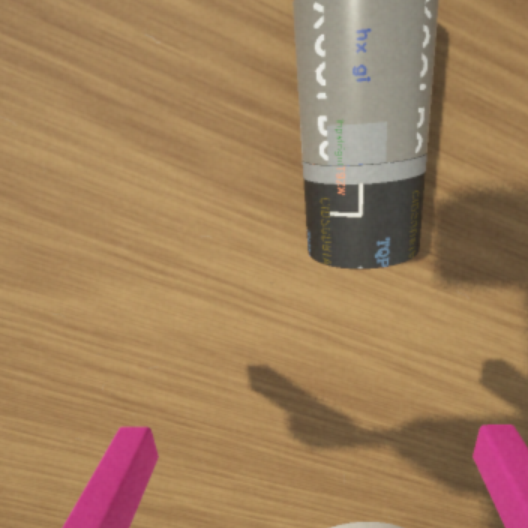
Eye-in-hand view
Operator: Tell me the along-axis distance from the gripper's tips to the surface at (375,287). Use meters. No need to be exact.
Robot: Close to 0.06 m.
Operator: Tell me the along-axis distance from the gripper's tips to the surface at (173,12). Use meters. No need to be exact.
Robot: Close to 0.06 m.
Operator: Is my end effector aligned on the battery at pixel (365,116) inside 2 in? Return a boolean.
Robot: false
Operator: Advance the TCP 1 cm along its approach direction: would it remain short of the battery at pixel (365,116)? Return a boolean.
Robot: true
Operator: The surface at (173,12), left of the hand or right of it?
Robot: From what I can see, left.
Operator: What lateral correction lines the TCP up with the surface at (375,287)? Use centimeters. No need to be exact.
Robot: 2 cm to the right, approximately.
